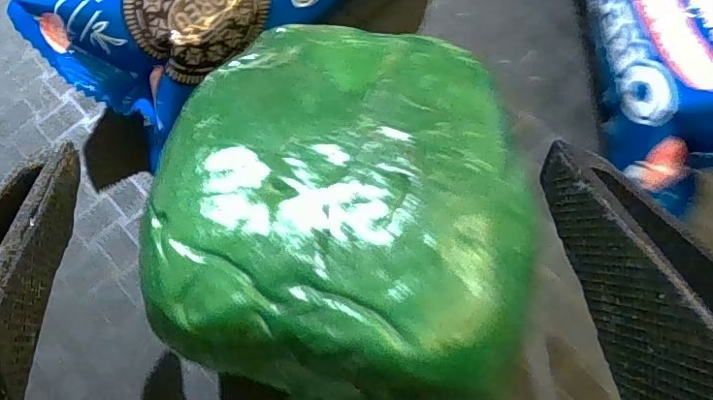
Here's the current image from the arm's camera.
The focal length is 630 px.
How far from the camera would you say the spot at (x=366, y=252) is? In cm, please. approximately 10.3 centimetres
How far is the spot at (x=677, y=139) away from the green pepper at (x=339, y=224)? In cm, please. approximately 9.5 centimetres
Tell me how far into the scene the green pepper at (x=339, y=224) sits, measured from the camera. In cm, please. approximately 10.5 centimetres
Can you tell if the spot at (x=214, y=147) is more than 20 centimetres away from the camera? no
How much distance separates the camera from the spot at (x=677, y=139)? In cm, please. approximately 15.8 centimetres
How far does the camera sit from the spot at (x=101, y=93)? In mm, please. approximately 161 millimetres
